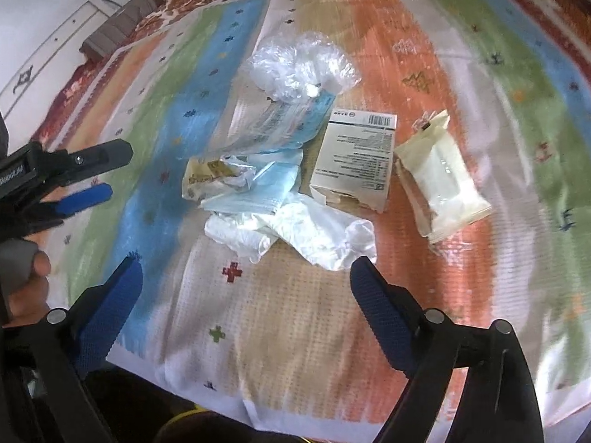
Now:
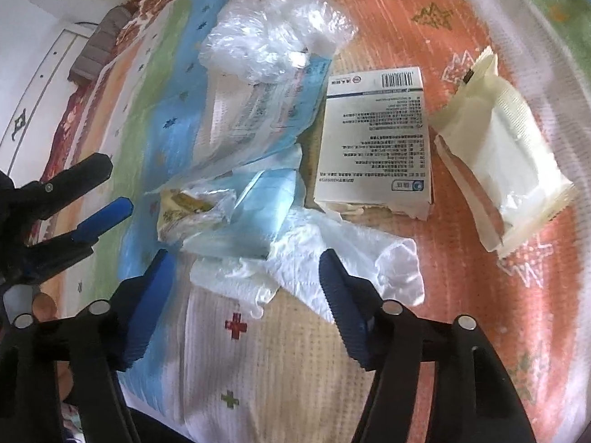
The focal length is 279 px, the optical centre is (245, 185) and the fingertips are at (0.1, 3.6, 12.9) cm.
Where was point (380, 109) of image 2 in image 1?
[364, 136]
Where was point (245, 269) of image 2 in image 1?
[255, 222]
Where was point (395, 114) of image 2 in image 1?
[373, 142]
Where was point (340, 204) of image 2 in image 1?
[326, 189]
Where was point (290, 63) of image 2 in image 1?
[306, 92]
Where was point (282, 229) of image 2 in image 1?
[284, 201]
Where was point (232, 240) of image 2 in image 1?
[247, 202]
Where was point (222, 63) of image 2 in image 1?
[257, 79]
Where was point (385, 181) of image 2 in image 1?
[358, 181]
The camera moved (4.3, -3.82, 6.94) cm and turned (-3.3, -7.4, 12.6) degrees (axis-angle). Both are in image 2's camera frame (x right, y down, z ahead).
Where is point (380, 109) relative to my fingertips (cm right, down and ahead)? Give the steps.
Same point in image 1: (364, 136)
Lens distortion: large, but it has little effect on this depth
Without the rotation = (364, 136) rotated by (3.3, 7.4, -12.6) degrees = (394, 85)
Disparity in y = 85 - 109 = -24 px
Pixels from centre = 85 - 185 = -100 px
Depth = (focal length * move down - pixels from centre * move ahead) / disparity = (279 * (-3.82) - (-100) * 6.94) / (-24) = (-1065.78 - (-694)) / (-24) = -371.78 / (-24) = 15.5 cm
Right of the camera ≈ 8.4 cm
Down from the camera ≈ -4.7 cm
From the fingertips = (right, down, depth) - fingertips = (8.4, -4.7, 15.5) - (0.1, 3.6, 12.9) = (8.3, -8.3, 2.6) cm
If I closed now, would that point be between the fingertips? no
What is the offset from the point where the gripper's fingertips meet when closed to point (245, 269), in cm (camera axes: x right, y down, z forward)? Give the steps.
Same point in image 1: (255, 222)
Lens distortion: small
Without the rotation = (255, 222) rotated by (3.3, 7.4, -12.6) degrees = (297, 199)
Disparity in y = 199 - 269 = -70 px
Pixels from centre = 199 - 185 = 14 px
Depth = (focal length * move down - pixels from centre * move ahead) / disparity = (279 * (-3.82) - 14 * 6.94) / (-70) = (-1065.78 - 97.16) / (-70) = -1162.94 / (-70) = 16.6 cm
Right of the camera ≈ 0.0 cm
Down from the camera ≈ 5.2 cm
From the fingertips = (right, down, depth) - fingertips = (0.0, 5.2, 16.6) - (0.1, 3.6, 12.9) = (-0.1, 1.6, 3.7) cm
If I closed now, would that point be between the fingertips? no
